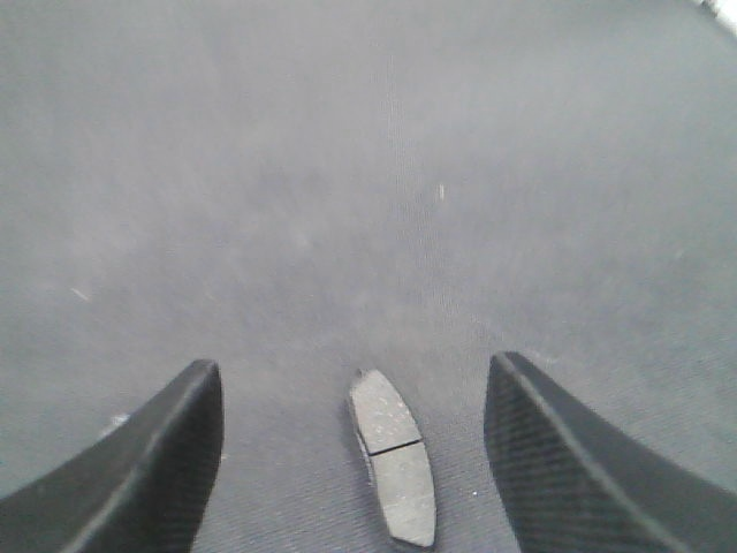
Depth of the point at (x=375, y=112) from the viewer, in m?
0.512 m
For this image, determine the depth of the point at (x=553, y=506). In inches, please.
3.5 in
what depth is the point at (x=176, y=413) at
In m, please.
0.092 m
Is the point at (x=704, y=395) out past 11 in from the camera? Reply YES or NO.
YES
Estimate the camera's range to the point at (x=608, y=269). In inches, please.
16.5 in
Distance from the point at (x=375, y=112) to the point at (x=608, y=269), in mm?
235 mm
